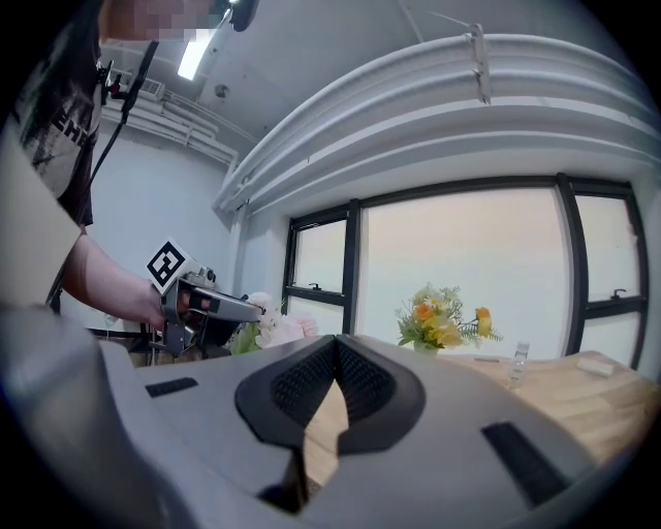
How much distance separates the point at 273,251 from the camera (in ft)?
5.628

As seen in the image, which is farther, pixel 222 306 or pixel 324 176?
pixel 324 176

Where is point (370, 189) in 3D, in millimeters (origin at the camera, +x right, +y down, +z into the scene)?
(295, -565, 1151)

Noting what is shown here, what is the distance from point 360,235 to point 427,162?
0.752 metres

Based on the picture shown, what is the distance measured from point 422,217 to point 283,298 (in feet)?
5.378

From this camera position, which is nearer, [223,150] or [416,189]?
[416,189]

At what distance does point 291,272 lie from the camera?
176.5cm

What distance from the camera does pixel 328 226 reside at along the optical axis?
154.7cm

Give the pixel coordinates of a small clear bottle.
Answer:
[521, 365]

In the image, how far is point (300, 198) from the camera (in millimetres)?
1430

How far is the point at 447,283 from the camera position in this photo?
886mm

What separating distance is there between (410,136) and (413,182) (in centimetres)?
31.5

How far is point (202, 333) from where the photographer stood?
6.72 inches

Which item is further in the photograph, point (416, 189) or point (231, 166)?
point (231, 166)

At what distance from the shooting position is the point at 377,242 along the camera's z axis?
1.249m

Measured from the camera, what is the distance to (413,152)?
79.9 cm

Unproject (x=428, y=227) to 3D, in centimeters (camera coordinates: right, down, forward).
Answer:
(68.5, -24.0, 101.0)

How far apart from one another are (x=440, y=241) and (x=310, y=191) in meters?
1.144

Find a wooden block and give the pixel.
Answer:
(596, 365)
